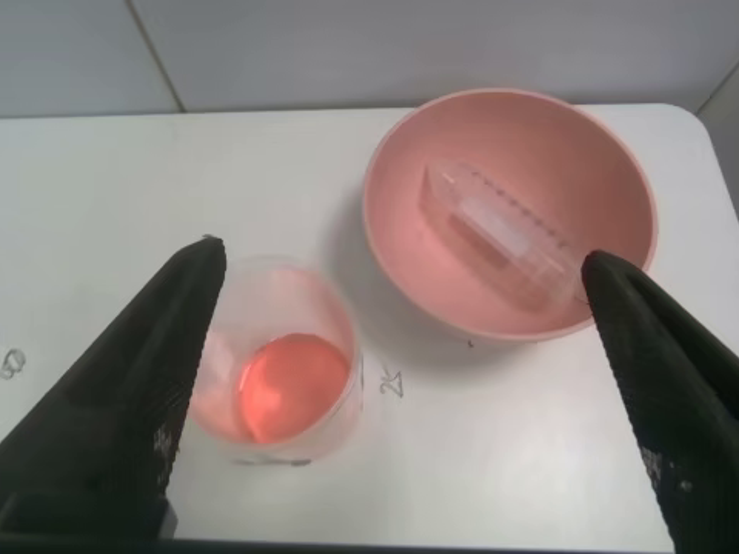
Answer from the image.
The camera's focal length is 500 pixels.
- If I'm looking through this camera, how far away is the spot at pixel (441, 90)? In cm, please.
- 36.4 centimeters
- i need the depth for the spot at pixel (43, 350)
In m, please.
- 0.304 meters
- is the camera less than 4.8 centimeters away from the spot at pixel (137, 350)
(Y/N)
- N
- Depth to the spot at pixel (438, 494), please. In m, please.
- 0.269 meters
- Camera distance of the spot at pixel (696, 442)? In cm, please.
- 8.0 centimeters
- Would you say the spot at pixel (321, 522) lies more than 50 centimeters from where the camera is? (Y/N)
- N
